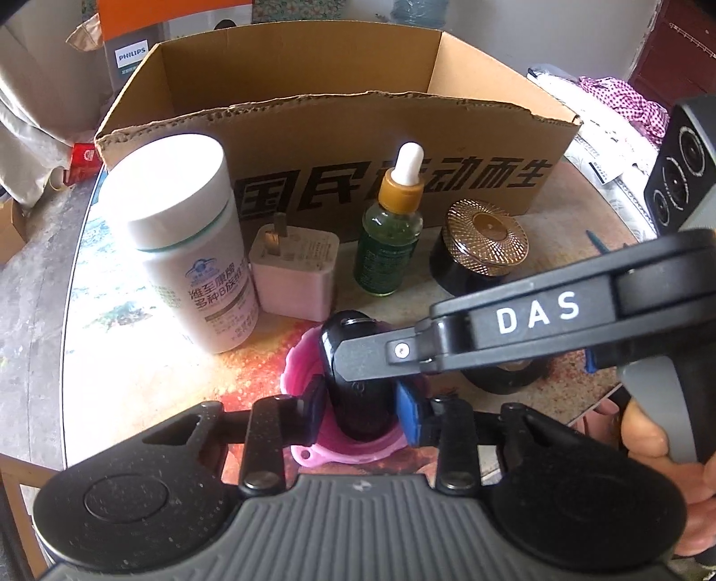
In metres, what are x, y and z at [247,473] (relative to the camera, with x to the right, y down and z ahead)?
(-0.024, 0.036, 0.061)

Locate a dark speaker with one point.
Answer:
(684, 174)

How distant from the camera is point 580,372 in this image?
20.7 cm

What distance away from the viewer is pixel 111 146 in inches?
4.14

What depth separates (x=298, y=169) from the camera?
0.163 m

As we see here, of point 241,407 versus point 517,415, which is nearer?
point 517,415

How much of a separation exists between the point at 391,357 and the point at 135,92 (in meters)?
0.227

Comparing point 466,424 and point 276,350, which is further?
point 276,350

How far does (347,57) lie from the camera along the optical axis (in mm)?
296

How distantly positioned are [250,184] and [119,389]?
0.146 m

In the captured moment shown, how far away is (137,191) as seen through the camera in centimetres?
9.5

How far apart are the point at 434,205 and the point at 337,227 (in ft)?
0.245

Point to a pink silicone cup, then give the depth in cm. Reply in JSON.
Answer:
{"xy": [353, 442], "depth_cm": 14.7}

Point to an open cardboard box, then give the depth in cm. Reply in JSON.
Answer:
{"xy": [340, 147], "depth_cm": 16.0}

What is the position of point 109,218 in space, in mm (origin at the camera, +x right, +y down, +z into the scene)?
(-89, -31, 91)

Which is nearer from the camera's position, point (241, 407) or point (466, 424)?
point (466, 424)

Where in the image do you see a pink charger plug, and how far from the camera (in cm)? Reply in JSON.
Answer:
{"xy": [296, 272], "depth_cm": 16.2}

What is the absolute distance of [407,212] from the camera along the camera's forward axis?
0.539 ft

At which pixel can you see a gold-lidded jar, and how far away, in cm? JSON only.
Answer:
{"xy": [483, 246], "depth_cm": 19.1}

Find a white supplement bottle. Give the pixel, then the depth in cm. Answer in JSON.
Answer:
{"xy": [187, 241], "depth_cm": 10.9}

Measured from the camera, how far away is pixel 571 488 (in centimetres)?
5.1

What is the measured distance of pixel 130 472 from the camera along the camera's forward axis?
5.2cm
